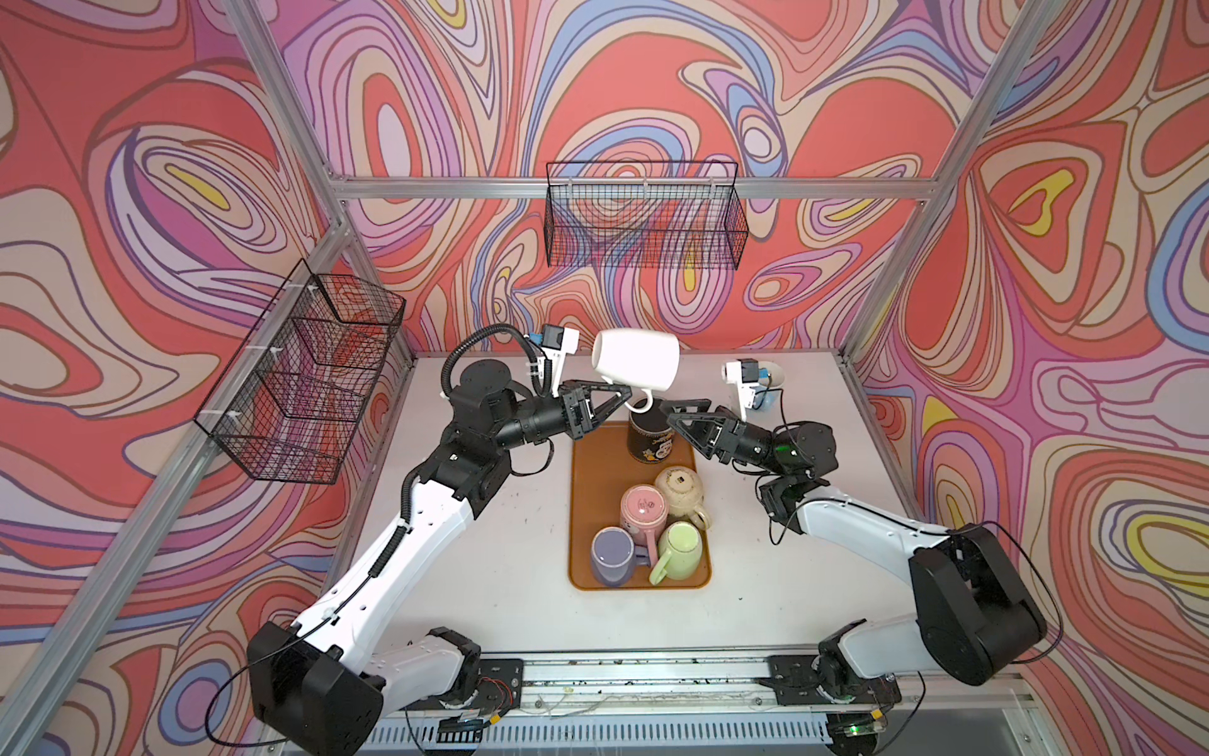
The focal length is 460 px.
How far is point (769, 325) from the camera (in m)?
1.210
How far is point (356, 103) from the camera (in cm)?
81.0
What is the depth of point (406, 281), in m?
1.094
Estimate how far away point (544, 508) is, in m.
0.952
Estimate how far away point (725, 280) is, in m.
1.110
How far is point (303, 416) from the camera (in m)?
0.761
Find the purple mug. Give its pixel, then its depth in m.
(614, 551), 0.812 m
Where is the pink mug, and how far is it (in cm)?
(644, 506), 83.1 cm
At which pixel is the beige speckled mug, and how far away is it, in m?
(682, 487), 0.882 m
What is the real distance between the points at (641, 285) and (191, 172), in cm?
81.4
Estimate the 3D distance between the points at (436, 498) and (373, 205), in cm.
73.6
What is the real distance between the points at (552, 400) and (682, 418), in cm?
18.0
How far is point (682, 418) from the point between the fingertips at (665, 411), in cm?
4.5
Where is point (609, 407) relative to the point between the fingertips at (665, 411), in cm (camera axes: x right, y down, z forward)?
-8.1, -0.6, -5.2
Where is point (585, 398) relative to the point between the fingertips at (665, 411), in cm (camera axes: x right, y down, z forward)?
-11.2, -1.8, -7.6
